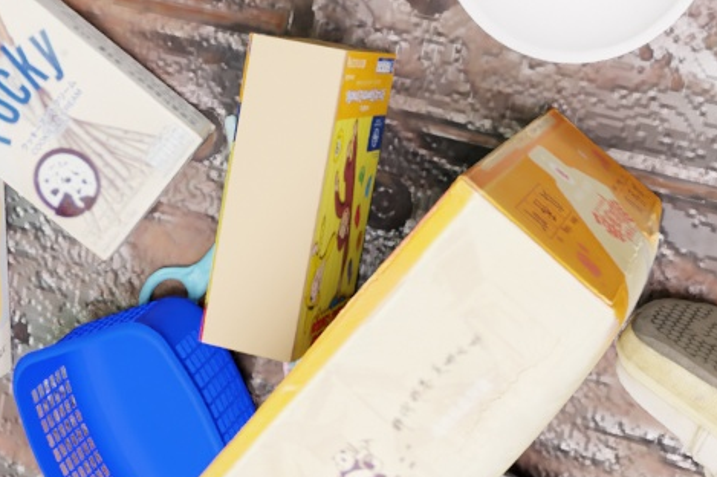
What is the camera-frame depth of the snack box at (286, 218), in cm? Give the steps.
Edge pixels: (321, 42), (267, 359)
Physical span parallel to the image plane ≈ 13.7 cm
Span in pixels = √((321 - 267)² + (359 - 42)²) = 322 px
Focal length ≈ 1400 px
Distance = focal length × physical span / span in pixels = 1400 × 13.7 / 322 = 59.6 cm
